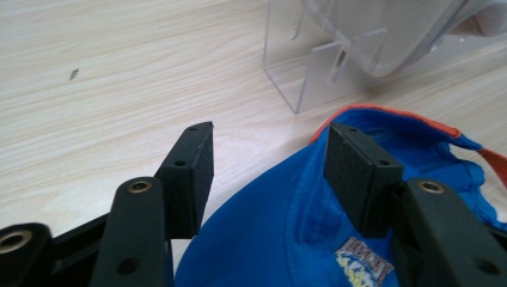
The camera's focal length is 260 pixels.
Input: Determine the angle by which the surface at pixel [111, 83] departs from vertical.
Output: 90 degrees.
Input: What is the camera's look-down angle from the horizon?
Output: 57 degrees.
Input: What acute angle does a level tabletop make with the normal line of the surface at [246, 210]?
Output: 43 degrees.
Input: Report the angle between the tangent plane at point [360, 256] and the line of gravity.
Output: 75 degrees.
